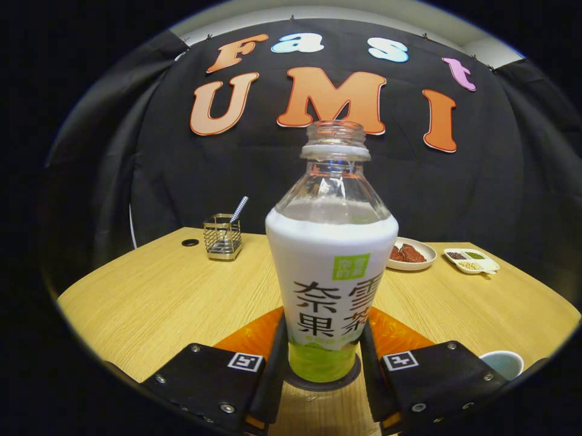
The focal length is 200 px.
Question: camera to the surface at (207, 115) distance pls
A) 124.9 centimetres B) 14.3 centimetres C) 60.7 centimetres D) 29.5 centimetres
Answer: C

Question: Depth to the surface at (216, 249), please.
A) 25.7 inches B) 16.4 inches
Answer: B

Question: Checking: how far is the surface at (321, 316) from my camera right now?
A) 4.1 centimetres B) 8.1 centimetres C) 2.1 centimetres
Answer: B

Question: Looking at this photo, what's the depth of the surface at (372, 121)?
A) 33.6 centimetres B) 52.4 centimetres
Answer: B

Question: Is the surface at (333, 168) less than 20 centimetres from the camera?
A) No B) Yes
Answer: B

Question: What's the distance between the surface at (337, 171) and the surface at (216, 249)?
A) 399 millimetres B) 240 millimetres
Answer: A

